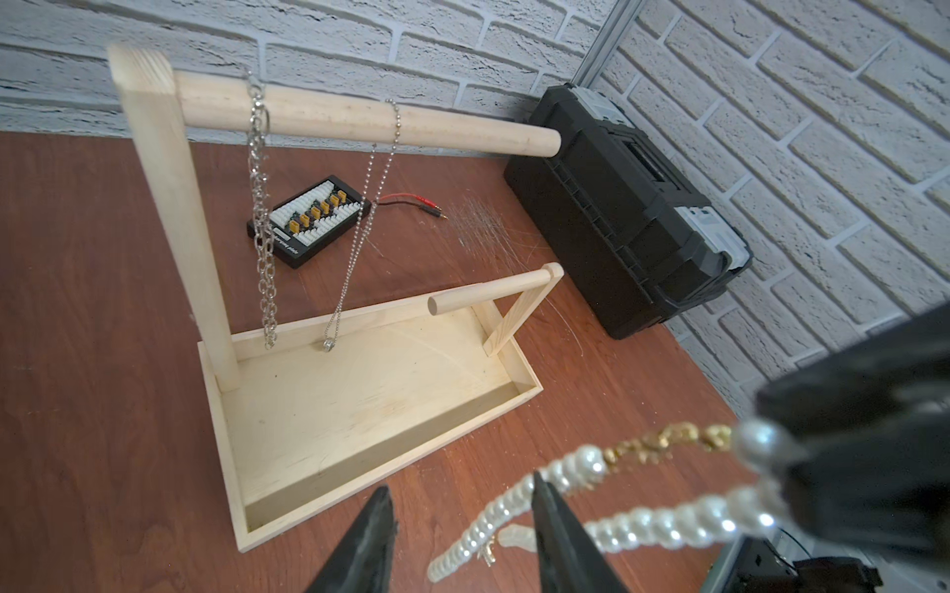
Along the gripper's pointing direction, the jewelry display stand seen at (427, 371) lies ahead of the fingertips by 24.3 cm.
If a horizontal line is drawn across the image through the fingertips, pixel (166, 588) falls below it.
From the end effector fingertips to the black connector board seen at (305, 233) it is 37.6 cm.
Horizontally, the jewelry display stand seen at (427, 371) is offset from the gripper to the left.
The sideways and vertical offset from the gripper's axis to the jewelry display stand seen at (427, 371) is 4.6 cm to the left and 14.5 cm down.
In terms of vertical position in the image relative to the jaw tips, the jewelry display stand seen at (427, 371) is further up.
